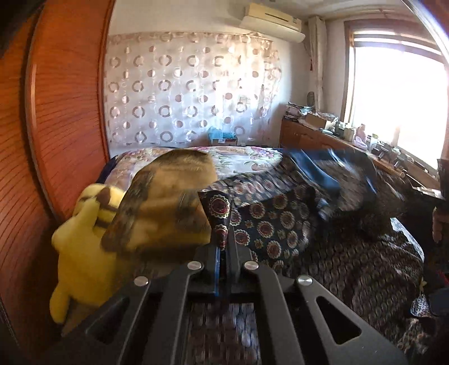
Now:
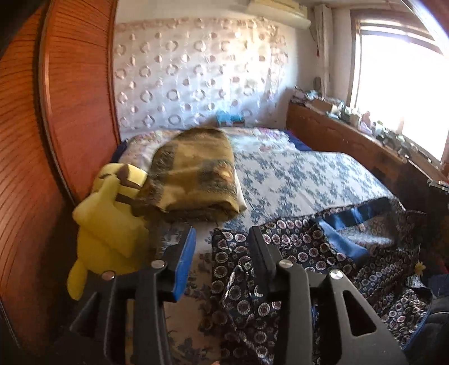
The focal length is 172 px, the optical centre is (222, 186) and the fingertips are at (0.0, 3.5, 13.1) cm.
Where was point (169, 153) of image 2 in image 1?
[145, 181]
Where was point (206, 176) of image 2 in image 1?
[182, 212]
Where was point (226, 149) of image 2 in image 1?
[209, 175]
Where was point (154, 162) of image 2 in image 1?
[128, 192]
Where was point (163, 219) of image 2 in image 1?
[137, 258]
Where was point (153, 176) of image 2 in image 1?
[125, 208]
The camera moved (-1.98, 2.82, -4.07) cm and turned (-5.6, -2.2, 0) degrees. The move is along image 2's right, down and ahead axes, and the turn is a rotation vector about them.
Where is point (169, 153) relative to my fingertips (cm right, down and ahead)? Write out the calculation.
Same point in image 1: (145, 181)
Lens distortion: too large to triangulate
Depth ≈ 32.8 cm
Right of the camera ≈ -10.6 cm
Down from the camera ≈ -6.5 cm
Offset = (right, down, depth) − fingertips = (-10.6, -6.5, 32.8) − (0.0, 3.5, 13.1) = (-10.6, -10.0, 19.7) cm
Is that point where the fingertips would close? no
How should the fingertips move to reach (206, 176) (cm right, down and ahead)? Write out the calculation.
Same point in image 1: (182, 212)
Lens distortion: small
Corrected for the turn = (182, 212) rotated by (5.6, 2.2, 0) degrees = (189, 195)
Disparity in y = 195 − 176 = 19 px
Pixels from centre = 195 − 186 = 9 px
Depth = (focal length × move down − pixels from centre × move ahead) / disparity = (172 × 2.82 − 9 × (-4.07)) / 19 = (485.04 − (-36.63)) / 19 = 521.67 / 19 = 27.5 cm
Right of the camera = (x − centre x) × depth / focal length = (206 − 222) × 27.5 / 172 = -2.6 cm
Down from the camera = (y − centre y) × depth / focal length = (176 − 186) × 27.5 / 172 = -1.6 cm
Offset = (right, down, depth) − fingertips = (-2.6, -1.6, 27.5) − (0.0, 3.5, 13.1) = (-2.6, -5.1, 14.4) cm
Is that point where the fingertips would close? no
